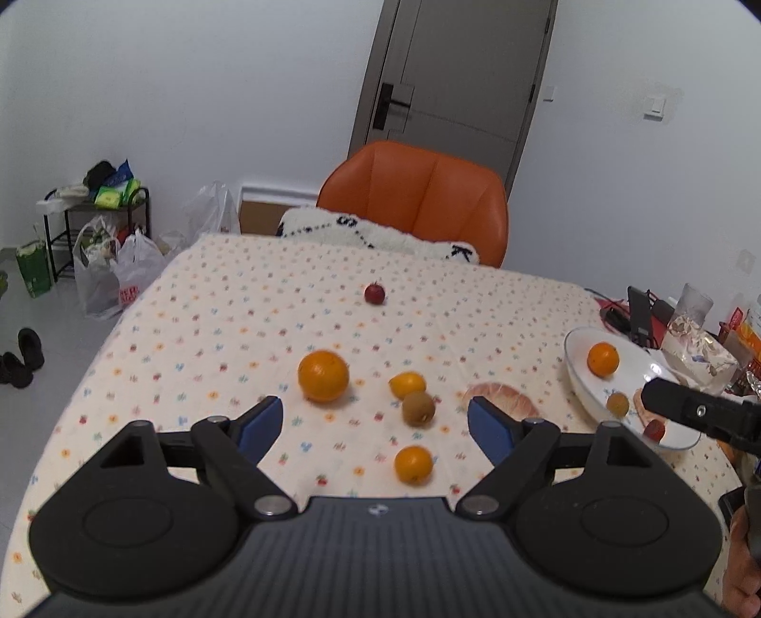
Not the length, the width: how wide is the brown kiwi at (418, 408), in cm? 2.4 cm.
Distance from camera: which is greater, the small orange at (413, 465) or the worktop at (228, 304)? The worktop.
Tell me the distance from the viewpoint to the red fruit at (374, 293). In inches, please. 15.6 in.
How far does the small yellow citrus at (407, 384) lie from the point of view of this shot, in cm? 27.2 cm.
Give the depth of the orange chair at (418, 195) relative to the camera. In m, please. 0.854 m.
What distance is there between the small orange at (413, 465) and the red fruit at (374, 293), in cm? 22.4 cm.
